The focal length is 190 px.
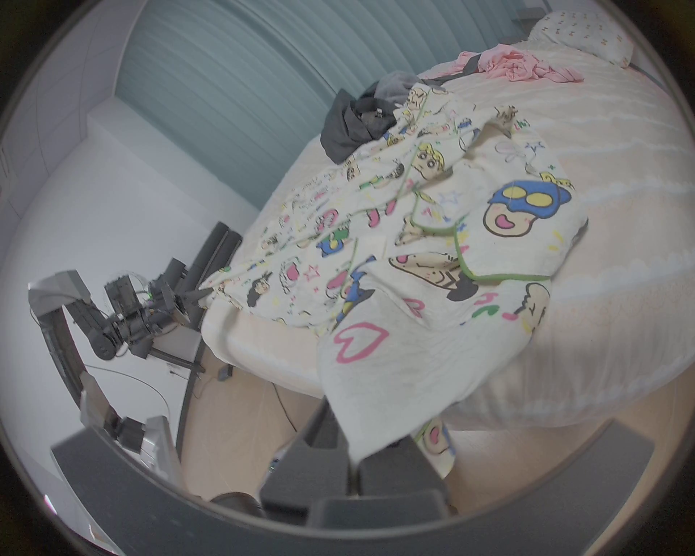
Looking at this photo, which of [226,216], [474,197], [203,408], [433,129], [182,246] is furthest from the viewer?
[226,216]

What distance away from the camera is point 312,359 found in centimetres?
18.9

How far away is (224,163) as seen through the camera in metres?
1.681

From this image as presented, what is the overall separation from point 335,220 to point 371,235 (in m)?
0.095

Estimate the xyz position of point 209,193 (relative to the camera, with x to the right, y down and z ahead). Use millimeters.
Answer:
(-1628, -1005, 1793)

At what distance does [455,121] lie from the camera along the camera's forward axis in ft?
0.620

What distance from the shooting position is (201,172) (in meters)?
1.687

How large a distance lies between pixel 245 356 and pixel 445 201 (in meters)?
0.380

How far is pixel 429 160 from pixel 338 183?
8.71 inches

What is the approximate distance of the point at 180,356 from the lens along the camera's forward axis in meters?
1.539

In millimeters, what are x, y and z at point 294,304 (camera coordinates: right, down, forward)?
(-66, 33, 231)

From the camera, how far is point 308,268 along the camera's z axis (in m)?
0.241

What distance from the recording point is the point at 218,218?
1911mm

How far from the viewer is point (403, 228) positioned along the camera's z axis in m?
0.175

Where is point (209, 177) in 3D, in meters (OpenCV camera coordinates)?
(-1.657, -1.216, 1.765)

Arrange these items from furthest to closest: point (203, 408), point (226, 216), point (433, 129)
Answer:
point (226, 216) > point (203, 408) > point (433, 129)

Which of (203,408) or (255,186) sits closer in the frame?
(203,408)

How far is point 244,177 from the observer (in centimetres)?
187.2

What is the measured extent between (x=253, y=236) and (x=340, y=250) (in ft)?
1.839

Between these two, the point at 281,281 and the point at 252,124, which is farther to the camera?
the point at 252,124

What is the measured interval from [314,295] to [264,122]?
76.61 inches

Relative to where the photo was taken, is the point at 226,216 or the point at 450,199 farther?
the point at 226,216

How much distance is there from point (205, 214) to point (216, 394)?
1866 mm
